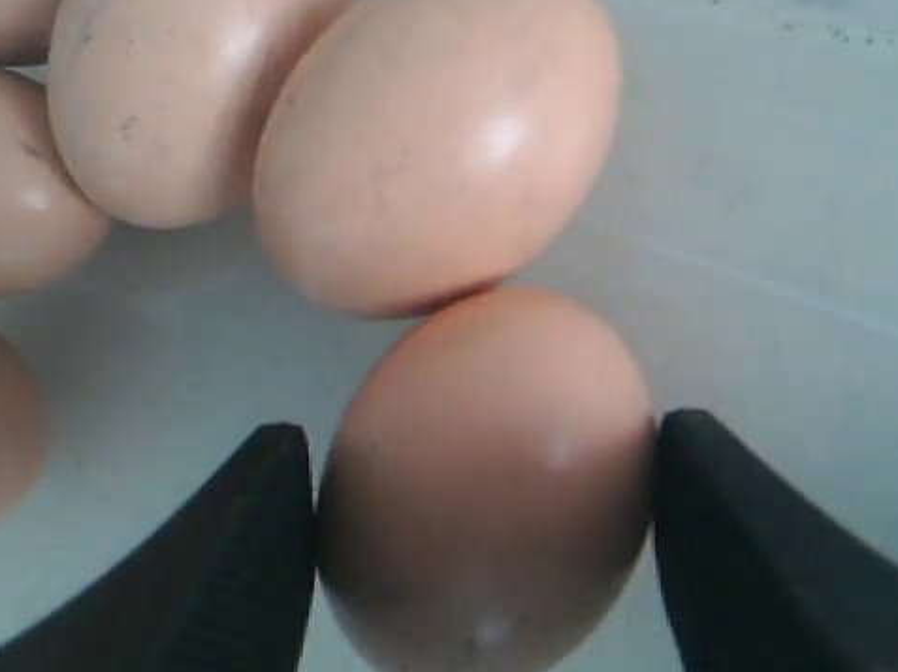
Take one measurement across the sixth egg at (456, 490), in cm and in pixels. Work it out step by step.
Actual size ≈ 3.9 cm
Opposite edges: (322, 482), (650, 503)
Size in the image = sqrt((650 - 322)^2 + (503 - 482)^2) = 329 px
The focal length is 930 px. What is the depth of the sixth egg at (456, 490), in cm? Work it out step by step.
Depth = focal length * actual size / size in the image = 930 * 3.9 / 329 = 11.0 cm
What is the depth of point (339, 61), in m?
0.12
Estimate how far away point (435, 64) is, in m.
0.12
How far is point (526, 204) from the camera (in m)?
0.12
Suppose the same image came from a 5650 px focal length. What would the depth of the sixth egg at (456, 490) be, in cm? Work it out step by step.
Depth = focal length * actual size / size in the image = 5650 * 3.9 / 329 = 67.0 cm
